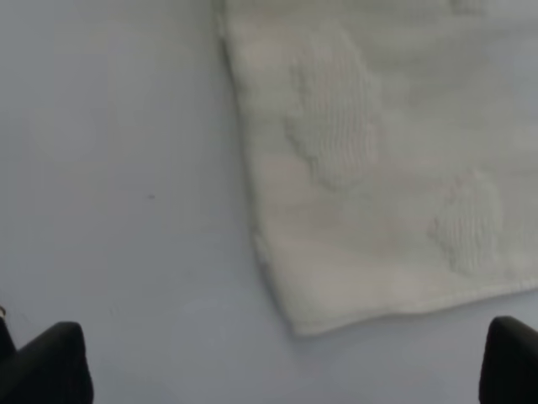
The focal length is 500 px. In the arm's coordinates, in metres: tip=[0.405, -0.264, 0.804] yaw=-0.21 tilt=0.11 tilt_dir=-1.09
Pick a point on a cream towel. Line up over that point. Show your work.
Cream towel: pixel (389, 109)
Where the gripper would land: (265, 200)
Gap right in the picture: about 0.044 m
Gap up in the picture: about 0.031 m
Picture right, in the arm's axes = (cos(yaw), sin(yaw)) = (cos(-0.21), sin(-0.21)) = (0.978, -0.208)
Picture up, in the arm's axes = (-sin(yaw), cos(yaw)) = (0.208, 0.978)
Move = gap right * picture right + gap up * picture up = 0.044 * (0.978, -0.208) + 0.031 * (0.208, 0.978) = (0.049, 0.021) m
Goal = tip + move = (0.405, -0.264) + (0.049, 0.021) = (0.454, -0.243) m
Length of the move = sqrt(0.049^2 + 0.021^2) = 0.053 m
Already lined up (within 0.02 m)? 0.053 >= 0.02, so no
